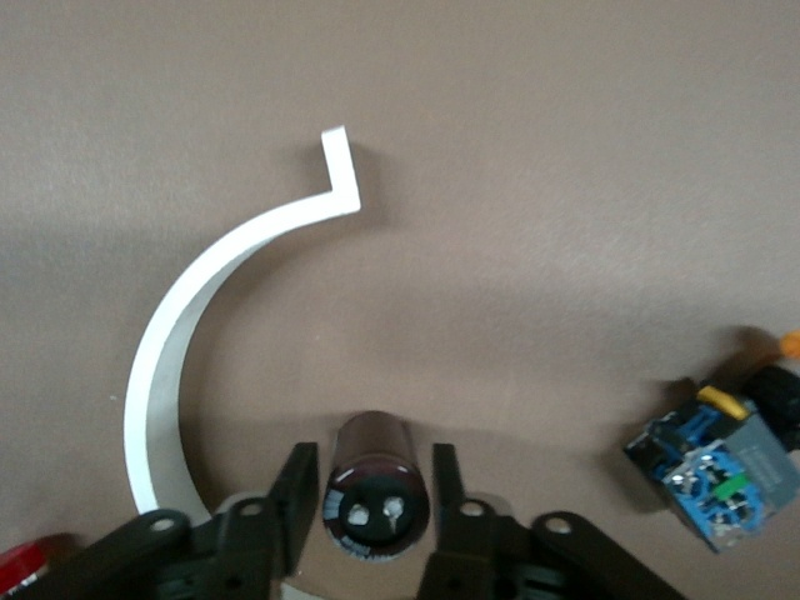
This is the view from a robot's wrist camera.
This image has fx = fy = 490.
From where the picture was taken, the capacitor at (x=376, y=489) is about 127 millimetres away.
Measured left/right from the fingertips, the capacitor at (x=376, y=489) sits 3 millimetres right.
